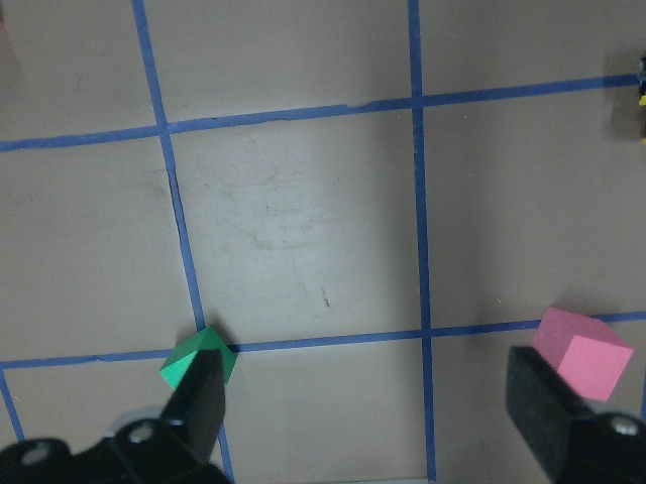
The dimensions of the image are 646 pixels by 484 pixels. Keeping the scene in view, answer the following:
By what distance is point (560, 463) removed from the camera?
103mm

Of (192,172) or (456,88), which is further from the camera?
(192,172)

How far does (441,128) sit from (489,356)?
248mm

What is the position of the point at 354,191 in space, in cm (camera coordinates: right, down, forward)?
(2.3, -4.8, 45.6)

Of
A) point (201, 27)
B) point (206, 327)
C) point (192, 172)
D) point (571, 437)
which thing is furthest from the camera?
point (206, 327)

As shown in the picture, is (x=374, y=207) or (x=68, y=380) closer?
(x=374, y=207)

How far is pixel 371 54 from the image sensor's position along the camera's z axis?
1.374ft

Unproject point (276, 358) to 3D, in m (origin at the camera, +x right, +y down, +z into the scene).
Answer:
(-0.060, 0.128, 0.512)

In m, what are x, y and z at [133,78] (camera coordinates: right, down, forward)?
(-0.180, -0.148, 0.429)

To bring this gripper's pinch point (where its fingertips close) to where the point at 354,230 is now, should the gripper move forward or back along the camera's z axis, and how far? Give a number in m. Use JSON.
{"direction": "forward", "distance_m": 0.308}

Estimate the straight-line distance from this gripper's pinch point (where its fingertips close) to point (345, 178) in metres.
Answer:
0.31

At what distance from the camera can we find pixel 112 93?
1.421 ft

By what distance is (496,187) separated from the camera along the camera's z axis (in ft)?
1.48

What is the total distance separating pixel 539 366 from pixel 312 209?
1.145ft

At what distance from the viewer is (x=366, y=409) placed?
0.53 m

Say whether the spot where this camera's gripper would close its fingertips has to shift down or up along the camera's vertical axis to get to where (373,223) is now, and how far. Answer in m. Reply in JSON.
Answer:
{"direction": "up", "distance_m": 0.056}

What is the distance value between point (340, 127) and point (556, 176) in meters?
0.21

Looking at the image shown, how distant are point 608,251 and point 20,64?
58.5 centimetres

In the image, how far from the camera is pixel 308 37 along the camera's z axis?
1.364 feet

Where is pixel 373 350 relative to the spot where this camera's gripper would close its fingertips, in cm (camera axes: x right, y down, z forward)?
(3.4, 7.9, 34.8)

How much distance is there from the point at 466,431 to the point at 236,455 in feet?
0.88

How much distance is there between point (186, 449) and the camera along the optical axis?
0.323 feet

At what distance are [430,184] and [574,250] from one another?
6.35 inches

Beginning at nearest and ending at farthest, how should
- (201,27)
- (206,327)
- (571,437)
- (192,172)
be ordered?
(571,437)
(201,27)
(192,172)
(206,327)

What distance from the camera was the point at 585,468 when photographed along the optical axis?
8.0 cm

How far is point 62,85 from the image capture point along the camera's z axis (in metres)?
0.43
